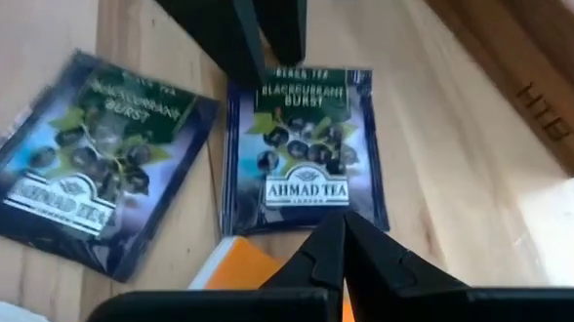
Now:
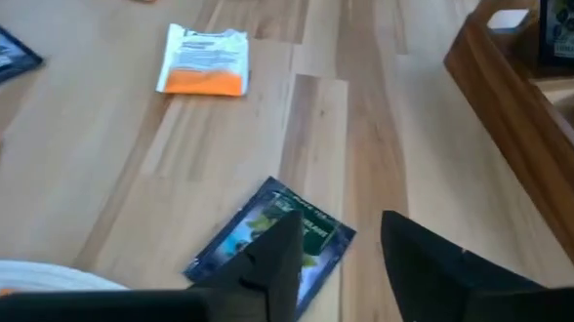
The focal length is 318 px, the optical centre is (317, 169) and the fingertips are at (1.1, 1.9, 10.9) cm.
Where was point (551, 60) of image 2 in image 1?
out of view
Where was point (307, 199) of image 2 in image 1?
[145, 74]
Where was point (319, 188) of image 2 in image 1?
[162, 58]
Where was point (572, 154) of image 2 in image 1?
out of view
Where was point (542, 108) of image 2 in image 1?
out of view
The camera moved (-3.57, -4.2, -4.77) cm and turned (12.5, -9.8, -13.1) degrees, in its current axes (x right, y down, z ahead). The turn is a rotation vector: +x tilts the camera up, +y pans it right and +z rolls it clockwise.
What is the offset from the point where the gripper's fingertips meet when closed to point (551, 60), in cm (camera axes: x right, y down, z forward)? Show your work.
In image 1: out of view, so can't triangulate
Depth by eye ≈ 24.5 cm
Right of the camera ≈ 18.2 cm
Down from the camera ≈ -8.5 cm
From the fingertips = (right, down, depth) − fingertips = (18.2, -8.5, 24.5) − (1.1, 1.9, 10.9) = (17.1, -10.4, 13.6) cm
Between the fingers? no
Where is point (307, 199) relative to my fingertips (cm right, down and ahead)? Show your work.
In image 1: (145, 74)
Lens distortion: small
Without the rotation = (145, 74) rotated by (-12.5, 9.8, 13.1) degrees = (231, 123)
Parallax in x = 231 − 307 = -76 px
Pixels from centre = 231 − 317 = -86 px
Depth = (focal length × move right − pixels from centre × move ahead) ÷ parallax = (318 × (-3.57) − (-86) × (-4.77)) ÷ (-76) = (-1135.26 − 410.22) ÷ (-76) = -1545.48 ÷ (-76) = 20.3 cm
Right of the camera = (x − centre x) × depth ÷ focal length = (307 − 317) × 20.3 ÷ 318 = -0.6 cm
Down from the camera = (y − centre y) × depth ÷ focal length = (199 − 169) × 20.3 ÷ 318 = 1.9 cm
From the fingertips = (right, down, depth) − fingertips = (-0.6, 1.9, 20.3) − (1.1, 1.9, 10.9) = (-1.7, 0.0, 9.4) cm
Between the fingers? no
